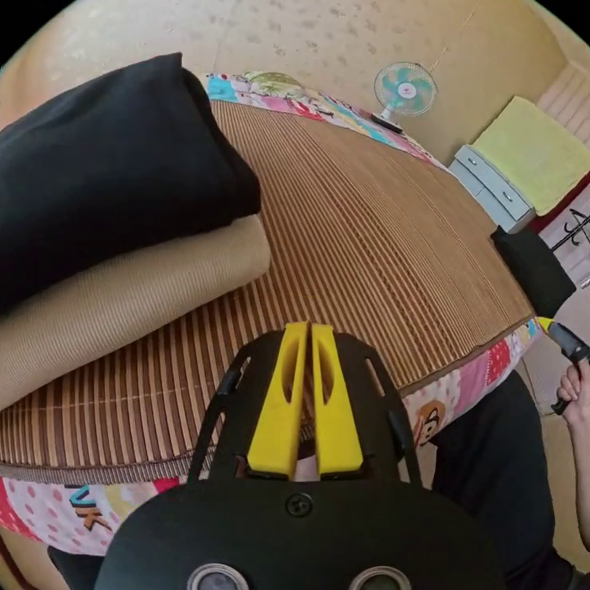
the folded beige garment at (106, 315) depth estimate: 10.1 cm
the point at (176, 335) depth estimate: 16.4 cm
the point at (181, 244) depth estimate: 13.0 cm
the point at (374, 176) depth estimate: 52.0 cm
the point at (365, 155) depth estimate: 61.9 cm
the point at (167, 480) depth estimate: 10.3 cm
